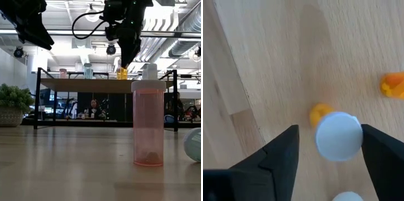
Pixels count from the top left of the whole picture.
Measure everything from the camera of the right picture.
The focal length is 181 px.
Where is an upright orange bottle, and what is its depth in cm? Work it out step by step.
Position in the image: (334, 132)
Opposite edges: (315, 136), (360, 125)
Apparent size = √((360 - 315)² + (136 - 125)²) = 46 px
Real size ≈ 2.4 cm
Distance = focal length × real size / apparent size = 181 × 2.4 / 46 = 9.4 cm
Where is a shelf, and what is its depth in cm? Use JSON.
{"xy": [278, 50], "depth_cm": 14.7}
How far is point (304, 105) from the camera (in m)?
0.155
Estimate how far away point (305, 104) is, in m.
0.155
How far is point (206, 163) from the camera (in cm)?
29.2
